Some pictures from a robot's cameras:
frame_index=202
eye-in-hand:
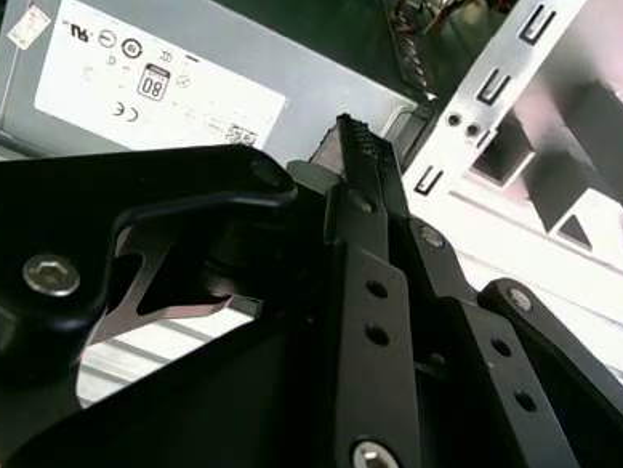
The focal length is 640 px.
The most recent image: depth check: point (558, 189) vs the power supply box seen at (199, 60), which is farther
Point (558, 189).

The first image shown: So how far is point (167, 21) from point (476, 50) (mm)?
97mm.

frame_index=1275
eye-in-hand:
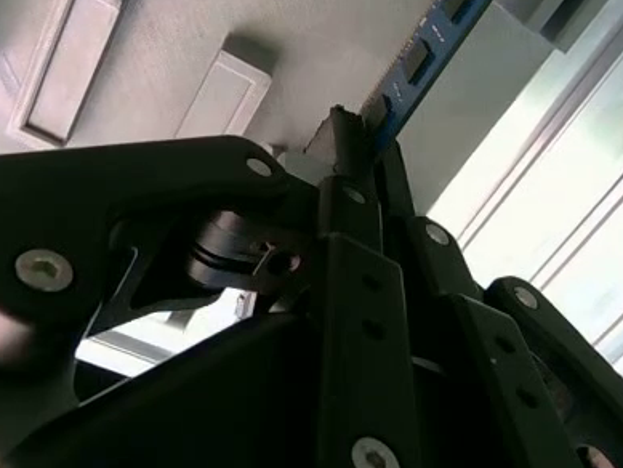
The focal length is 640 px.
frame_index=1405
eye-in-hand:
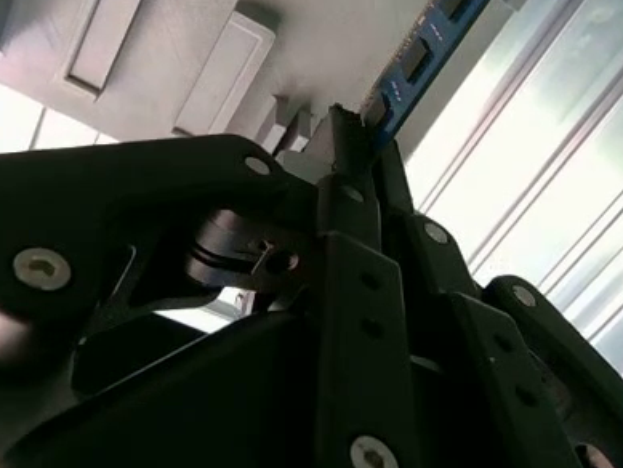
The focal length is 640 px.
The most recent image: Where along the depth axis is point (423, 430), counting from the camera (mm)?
84mm.

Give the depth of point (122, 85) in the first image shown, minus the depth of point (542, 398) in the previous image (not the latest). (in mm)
120mm.

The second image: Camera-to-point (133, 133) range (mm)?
207mm.

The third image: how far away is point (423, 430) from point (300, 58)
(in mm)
180mm.

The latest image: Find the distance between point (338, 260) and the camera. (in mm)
98mm.

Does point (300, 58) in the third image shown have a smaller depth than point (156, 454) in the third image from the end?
No.

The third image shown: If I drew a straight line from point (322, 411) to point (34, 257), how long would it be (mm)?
38mm.

